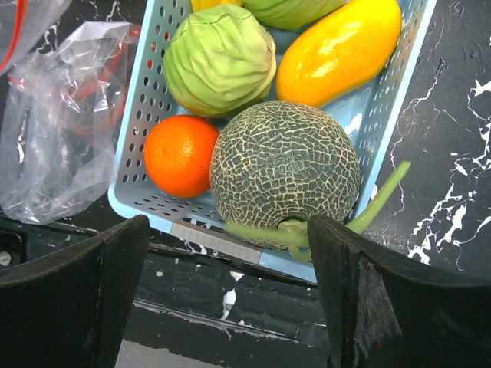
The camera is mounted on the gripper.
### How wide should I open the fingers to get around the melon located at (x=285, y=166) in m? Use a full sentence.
The physical width of the melon located at (x=285, y=166) comes out to 0.109 m.

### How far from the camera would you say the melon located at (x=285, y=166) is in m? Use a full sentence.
The range from the camera to the melon located at (x=285, y=166) is 0.197 m.

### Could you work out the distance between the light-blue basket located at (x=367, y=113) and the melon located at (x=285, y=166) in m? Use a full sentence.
In the real scene, the light-blue basket located at (x=367, y=113) and the melon located at (x=285, y=166) are separated by 0.144 m, point to point.

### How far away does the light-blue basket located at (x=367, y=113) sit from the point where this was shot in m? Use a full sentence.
The light-blue basket located at (x=367, y=113) appears at a camera distance of 0.291 m.

